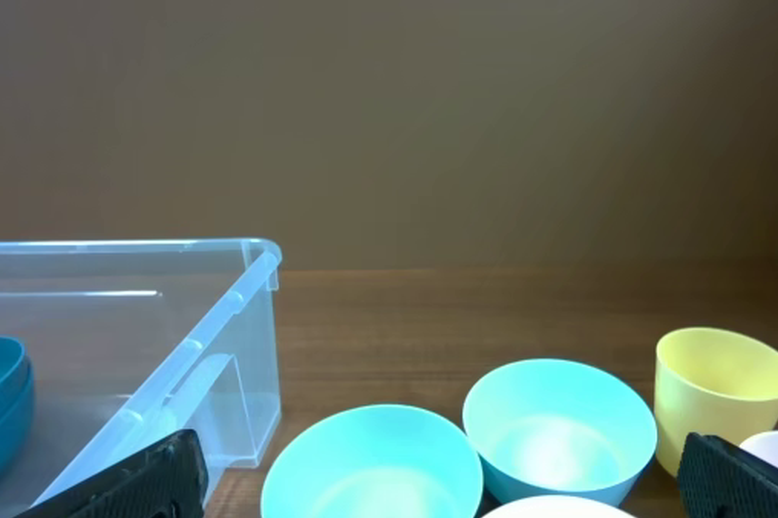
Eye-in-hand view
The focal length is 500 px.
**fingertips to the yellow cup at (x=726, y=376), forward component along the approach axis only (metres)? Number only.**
0.208

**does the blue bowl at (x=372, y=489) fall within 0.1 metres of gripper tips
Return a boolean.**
False

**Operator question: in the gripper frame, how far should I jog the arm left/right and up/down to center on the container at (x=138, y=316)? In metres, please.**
0.231 to the left, 0.105 down

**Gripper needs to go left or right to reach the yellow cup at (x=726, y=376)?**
right

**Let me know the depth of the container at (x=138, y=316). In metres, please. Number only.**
0.357

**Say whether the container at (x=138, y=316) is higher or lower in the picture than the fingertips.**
Higher

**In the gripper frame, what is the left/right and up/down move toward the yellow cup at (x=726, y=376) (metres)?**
0.184 to the right, 0.132 down

